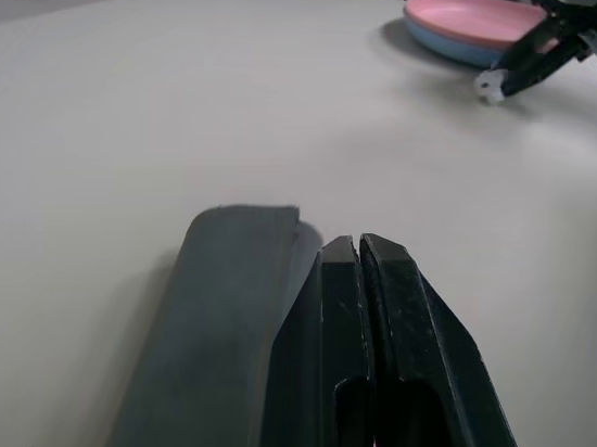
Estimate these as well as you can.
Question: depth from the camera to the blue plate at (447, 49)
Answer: 40.8 cm

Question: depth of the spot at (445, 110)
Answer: 36.2 cm

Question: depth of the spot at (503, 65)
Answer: 34.8 cm

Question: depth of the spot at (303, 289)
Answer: 7.7 cm

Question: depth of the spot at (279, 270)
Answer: 17.0 cm

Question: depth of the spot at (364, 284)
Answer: 7.7 cm

